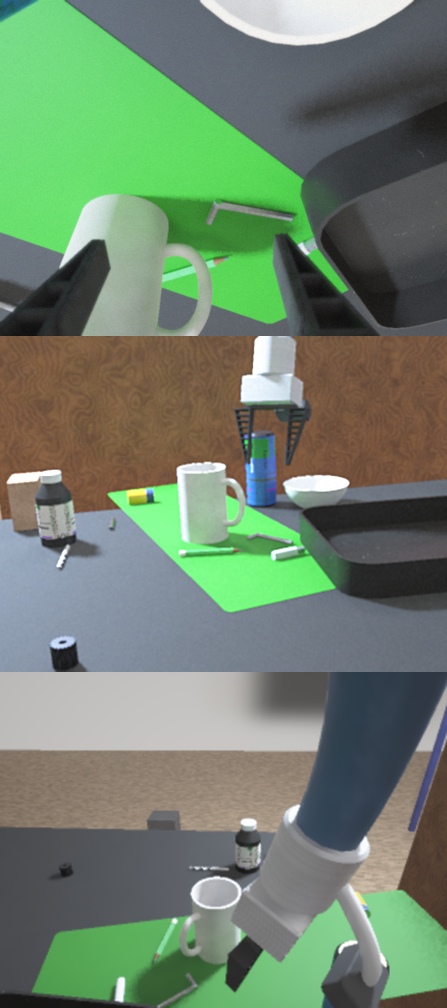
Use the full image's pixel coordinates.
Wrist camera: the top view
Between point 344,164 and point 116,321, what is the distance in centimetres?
16.9

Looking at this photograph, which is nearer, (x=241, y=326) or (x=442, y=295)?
(x=442, y=295)

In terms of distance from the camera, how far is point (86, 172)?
0.211m

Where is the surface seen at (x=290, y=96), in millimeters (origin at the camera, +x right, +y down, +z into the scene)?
(41, -43, 179)

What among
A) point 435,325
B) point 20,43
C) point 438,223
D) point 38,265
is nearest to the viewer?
point 20,43

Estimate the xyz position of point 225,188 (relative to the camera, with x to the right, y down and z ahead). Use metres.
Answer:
(0.002, 0.015, 0.228)

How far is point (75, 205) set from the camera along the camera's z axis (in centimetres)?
23.3

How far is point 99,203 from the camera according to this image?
0.731 feet

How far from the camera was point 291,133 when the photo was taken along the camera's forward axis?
0.198 meters

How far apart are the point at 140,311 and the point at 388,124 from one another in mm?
197

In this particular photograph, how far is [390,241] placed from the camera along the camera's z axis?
282mm

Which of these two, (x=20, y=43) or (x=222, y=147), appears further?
(x=222, y=147)

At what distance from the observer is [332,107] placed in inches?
7.33

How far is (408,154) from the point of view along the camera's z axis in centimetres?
17.7

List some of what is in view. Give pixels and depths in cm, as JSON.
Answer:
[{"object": "hex key", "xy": [246, 209], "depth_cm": 23.9}, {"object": "pencil", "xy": [191, 270], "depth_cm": 29.3}, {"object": "mug", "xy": [135, 267], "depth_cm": 19.1}]

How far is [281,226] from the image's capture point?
0.866 feet

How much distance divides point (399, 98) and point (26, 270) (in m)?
0.356

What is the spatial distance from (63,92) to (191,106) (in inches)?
2.88
